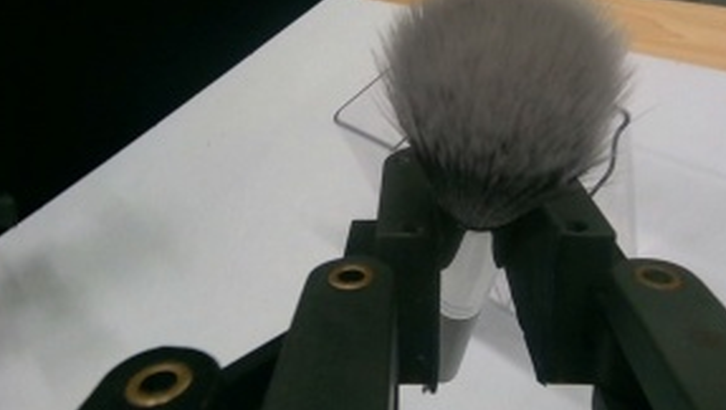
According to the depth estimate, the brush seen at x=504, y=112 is 7.0 centimeters from the camera.
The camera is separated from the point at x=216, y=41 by 95.4 centimeters.
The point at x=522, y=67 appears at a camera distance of 6.9 centimeters.
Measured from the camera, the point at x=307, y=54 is 54.2 centimeters away.
